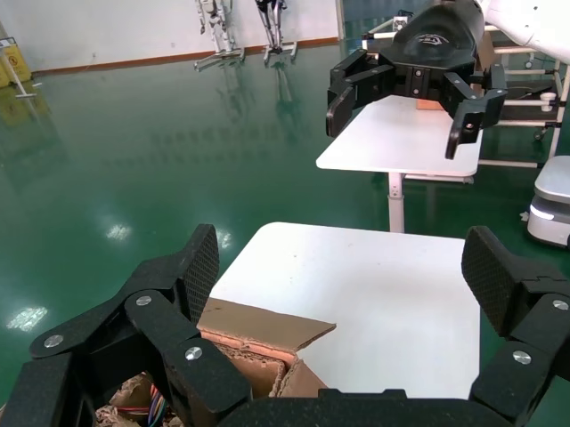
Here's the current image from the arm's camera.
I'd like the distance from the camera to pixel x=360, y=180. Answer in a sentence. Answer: The depth of pixel x=360, y=180 is 2.71 meters.
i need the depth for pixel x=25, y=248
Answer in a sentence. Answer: Pixel x=25, y=248 is at a depth of 2.47 meters.
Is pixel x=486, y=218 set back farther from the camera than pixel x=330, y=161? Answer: Yes.
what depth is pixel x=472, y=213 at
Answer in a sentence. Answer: The depth of pixel x=472, y=213 is 2.02 meters.
